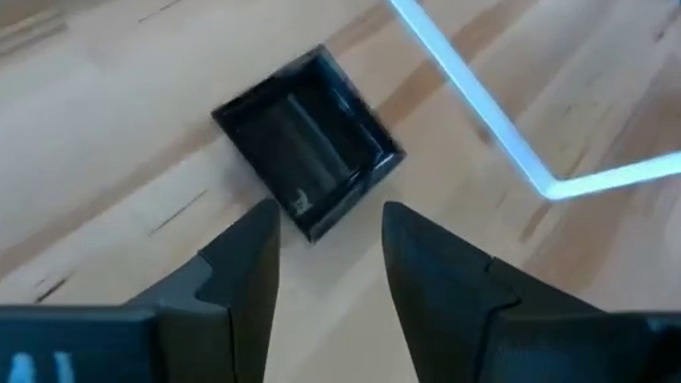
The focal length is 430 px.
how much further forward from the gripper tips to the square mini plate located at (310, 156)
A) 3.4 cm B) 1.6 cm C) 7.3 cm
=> C
